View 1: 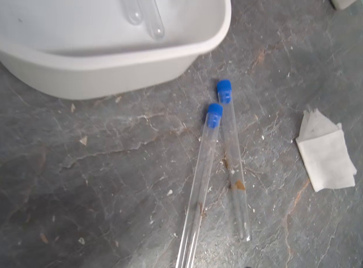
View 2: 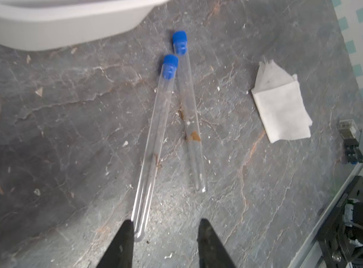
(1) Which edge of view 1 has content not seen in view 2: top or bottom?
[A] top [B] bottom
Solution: A
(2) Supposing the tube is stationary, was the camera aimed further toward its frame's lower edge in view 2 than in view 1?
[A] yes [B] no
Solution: A
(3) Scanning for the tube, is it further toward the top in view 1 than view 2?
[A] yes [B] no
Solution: B
